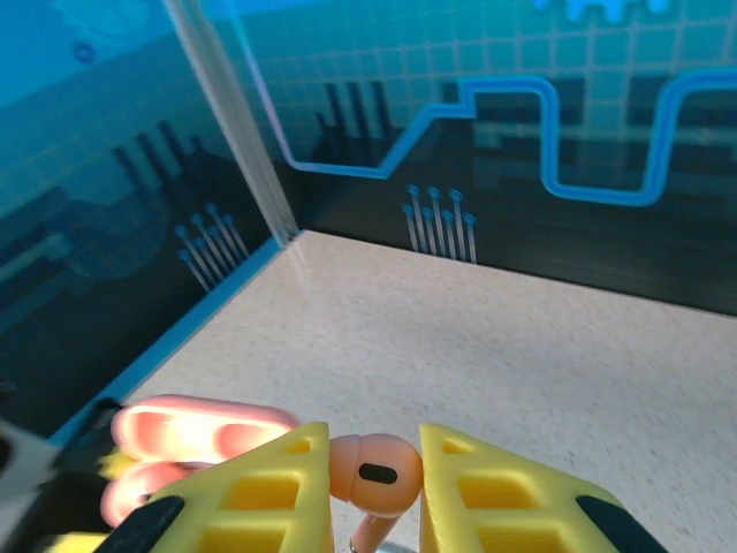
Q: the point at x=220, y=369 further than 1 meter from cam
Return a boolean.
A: False
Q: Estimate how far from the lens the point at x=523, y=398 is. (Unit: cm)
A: 53.8 centimeters
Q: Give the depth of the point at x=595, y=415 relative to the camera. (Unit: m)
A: 0.499 meters
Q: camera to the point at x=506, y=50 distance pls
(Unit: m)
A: 0.503 meters
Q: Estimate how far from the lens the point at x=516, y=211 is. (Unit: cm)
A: 63.3 centimeters
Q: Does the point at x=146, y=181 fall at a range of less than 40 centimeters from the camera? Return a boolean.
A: False
